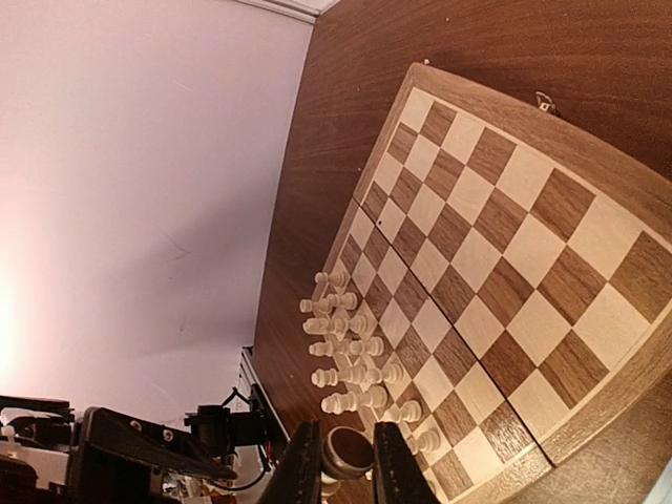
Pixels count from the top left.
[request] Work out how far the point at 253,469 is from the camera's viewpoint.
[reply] About 631 millimetres.
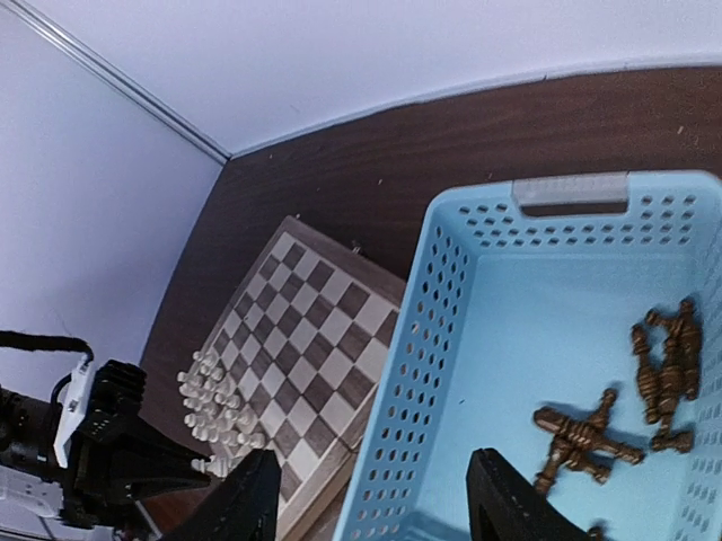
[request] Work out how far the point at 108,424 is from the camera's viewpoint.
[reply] About 157 millimetres.
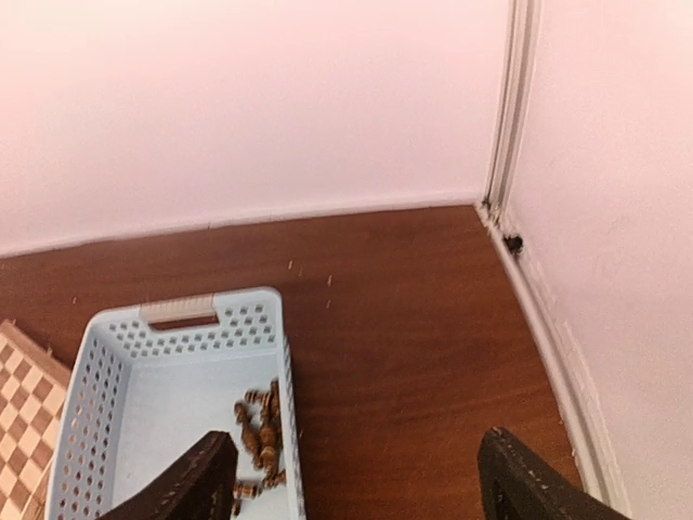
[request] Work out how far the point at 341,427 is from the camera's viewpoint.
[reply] About 312 millimetres.
